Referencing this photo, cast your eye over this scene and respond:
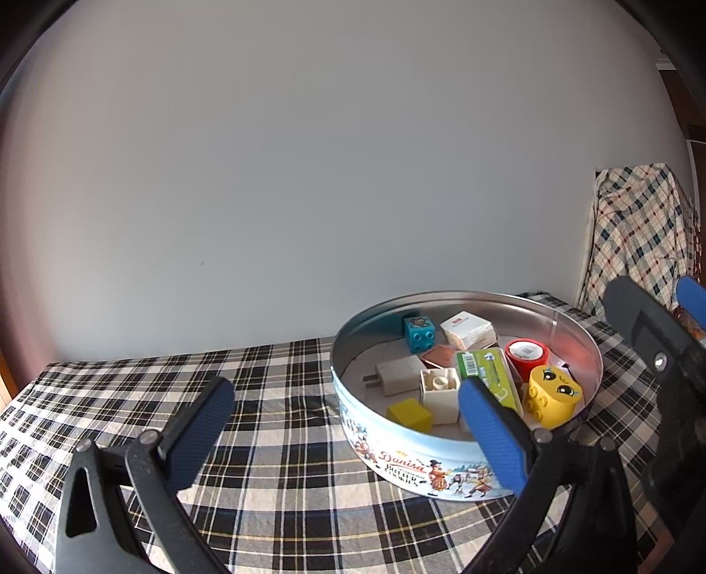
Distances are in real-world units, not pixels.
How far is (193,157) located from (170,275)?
0.186 meters

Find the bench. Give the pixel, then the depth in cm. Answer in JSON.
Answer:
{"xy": [274, 441], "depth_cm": 21.3}

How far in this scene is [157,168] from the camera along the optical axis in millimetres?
305

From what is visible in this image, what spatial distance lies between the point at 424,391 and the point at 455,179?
1.104ft

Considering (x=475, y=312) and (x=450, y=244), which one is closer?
(x=475, y=312)

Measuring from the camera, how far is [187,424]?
66mm

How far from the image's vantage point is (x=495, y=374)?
0.197 metres

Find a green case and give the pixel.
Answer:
(487,375)

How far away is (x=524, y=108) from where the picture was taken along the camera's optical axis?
0.330 metres

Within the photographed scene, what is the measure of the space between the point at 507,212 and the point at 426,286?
0.690ft

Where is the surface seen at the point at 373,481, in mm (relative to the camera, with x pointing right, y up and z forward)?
(20, -132, 165)

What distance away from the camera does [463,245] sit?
0.408m

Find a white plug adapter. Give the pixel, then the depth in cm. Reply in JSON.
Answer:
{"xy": [397, 373], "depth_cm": 25.2}

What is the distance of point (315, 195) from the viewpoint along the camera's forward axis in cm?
35.5

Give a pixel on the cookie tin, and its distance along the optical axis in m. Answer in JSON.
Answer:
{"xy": [397, 459], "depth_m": 0.148}

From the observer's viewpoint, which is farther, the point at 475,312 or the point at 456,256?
the point at 456,256

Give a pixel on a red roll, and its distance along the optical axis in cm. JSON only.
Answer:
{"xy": [526, 356], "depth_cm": 23.0}

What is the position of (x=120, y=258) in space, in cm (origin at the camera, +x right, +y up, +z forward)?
(-38.2, 7.5, 33.6)

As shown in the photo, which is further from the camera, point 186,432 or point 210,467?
point 210,467

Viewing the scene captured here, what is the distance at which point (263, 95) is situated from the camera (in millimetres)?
291

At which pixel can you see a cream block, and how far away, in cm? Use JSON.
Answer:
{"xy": [440, 392], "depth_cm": 18.9}

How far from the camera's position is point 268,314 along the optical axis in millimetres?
395

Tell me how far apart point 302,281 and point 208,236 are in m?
0.158
